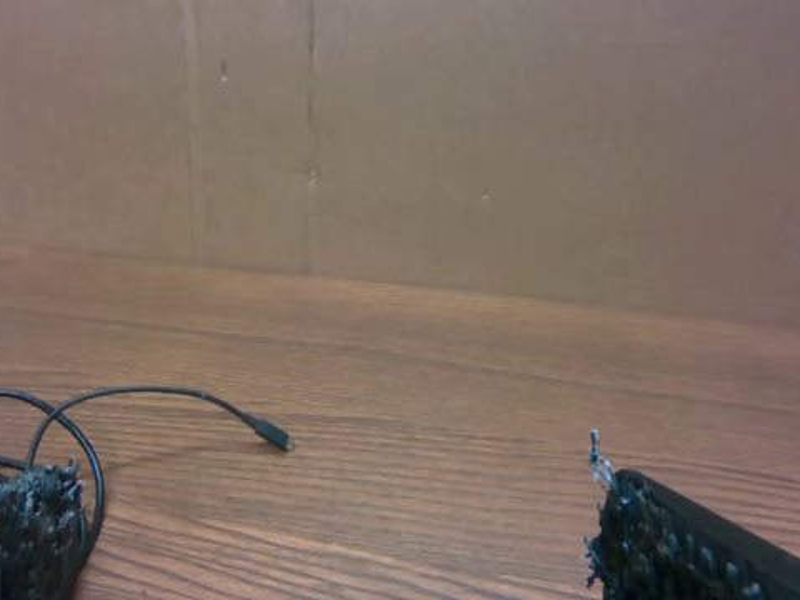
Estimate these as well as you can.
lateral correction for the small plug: left
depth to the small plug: 38cm
